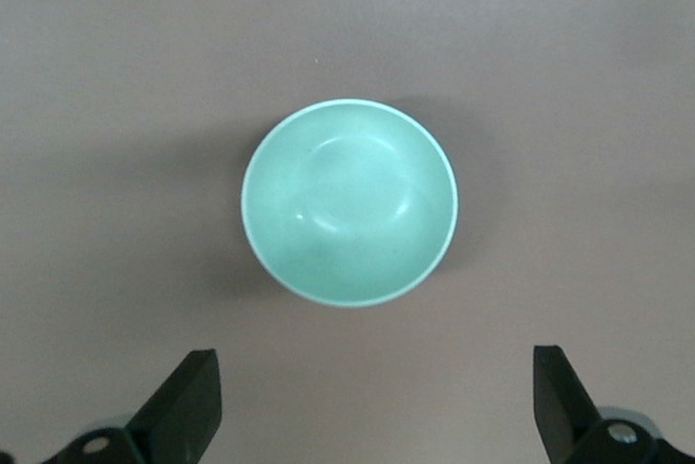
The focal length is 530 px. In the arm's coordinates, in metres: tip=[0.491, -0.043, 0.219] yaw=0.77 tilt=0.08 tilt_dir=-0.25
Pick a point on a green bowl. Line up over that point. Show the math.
Green bowl: at (348, 198)
Where the gripper would land: (380, 195)
Gap right in the image ≈ -0.021 m
Gap up in the image ≈ -0.003 m
Image right, in the arm's axes = (cos(yaw), sin(yaw)) = (cos(0.77), sin(0.77)) = (0.718, 0.696)
Image up, in the arm's axes = (-sin(yaw), cos(yaw)) = (-0.696, 0.718)
Move = gap right · image right + gap up · image up = -0.021 · (0.718, 0.696) + (-0.003) · (-0.696, 0.718) = (-0.013, -0.017) m
Target = tip + move = (0.491, -0.043) + (-0.013, -0.017) = (0.478, -0.060) m
Distance to move = √((-0.013)² + (-0.017)²) = 0.021 m
Lined up before moving (within 0.02 m)? 0.021 ≥ 0.02, so no
